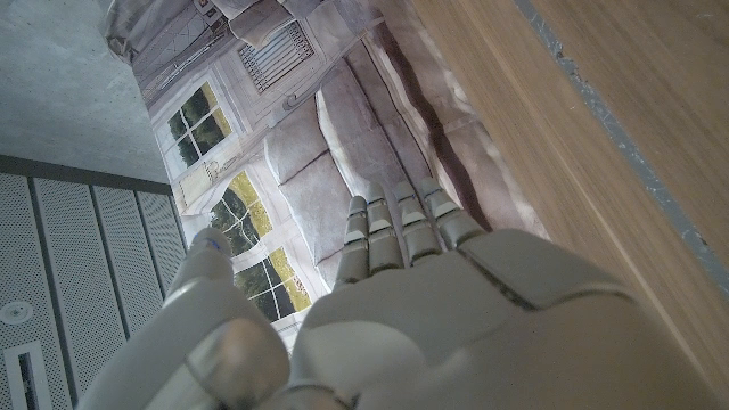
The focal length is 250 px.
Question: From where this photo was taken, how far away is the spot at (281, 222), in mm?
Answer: about 593mm

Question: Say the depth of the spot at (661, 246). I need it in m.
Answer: about 0.256m

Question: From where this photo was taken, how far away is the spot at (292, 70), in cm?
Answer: about 69.1cm

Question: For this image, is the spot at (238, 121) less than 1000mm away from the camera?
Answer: yes

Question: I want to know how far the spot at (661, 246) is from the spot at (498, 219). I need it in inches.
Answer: about 10.1in

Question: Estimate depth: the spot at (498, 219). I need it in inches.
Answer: about 20.1in

